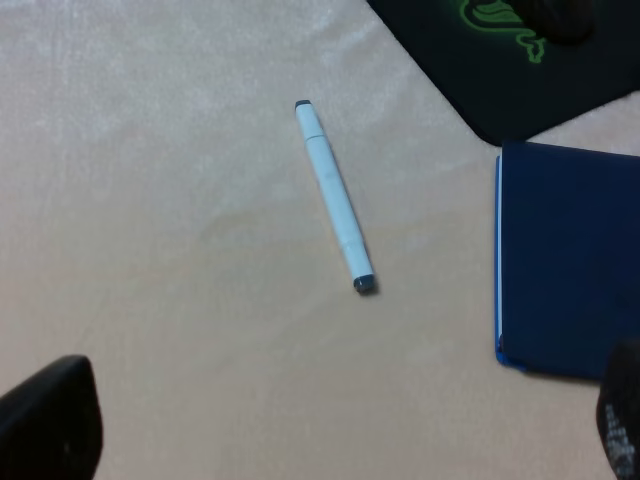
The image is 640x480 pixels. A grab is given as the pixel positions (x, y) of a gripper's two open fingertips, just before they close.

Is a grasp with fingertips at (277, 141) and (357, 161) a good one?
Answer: Yes

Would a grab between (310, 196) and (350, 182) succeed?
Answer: Yes

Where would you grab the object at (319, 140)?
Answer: [[304, 195], [357, 183]]

